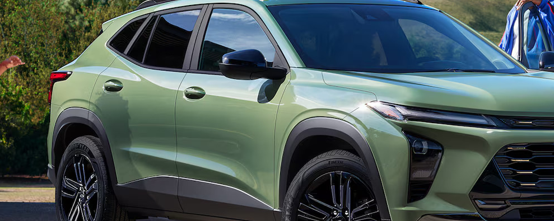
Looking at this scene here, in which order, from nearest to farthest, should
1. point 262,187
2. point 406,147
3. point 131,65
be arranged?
point 406,147
point 262,187
point 131,65

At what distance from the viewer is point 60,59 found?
163ft

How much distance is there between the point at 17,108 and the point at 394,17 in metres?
37.2

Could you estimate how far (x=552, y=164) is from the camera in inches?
208

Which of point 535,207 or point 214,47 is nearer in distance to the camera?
point 535,207

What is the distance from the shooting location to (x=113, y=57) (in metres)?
7.80

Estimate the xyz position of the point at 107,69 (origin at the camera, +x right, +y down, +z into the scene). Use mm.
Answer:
(-1282, -314, 7767)

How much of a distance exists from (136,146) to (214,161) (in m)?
0.94

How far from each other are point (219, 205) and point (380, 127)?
5.16ft

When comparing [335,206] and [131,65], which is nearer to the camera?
[335,206]

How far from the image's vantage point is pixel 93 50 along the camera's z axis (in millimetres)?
8147

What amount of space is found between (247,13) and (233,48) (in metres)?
0.25

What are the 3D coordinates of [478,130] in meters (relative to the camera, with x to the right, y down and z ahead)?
(1.03, 0.10, 5.19)

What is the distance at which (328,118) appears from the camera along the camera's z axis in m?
5.67

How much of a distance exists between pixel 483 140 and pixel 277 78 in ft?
4.75

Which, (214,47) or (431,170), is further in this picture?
(214,47)

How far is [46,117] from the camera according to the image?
143 feet

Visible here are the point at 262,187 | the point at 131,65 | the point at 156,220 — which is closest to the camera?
the point at 262,187

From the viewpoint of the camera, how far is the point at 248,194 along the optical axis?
248 inches

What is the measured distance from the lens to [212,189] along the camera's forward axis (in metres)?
6.56

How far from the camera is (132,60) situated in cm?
760

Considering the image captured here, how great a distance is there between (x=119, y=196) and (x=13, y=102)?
3607 cm

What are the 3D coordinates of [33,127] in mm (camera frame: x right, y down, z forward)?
(-10075, 695, 42726)
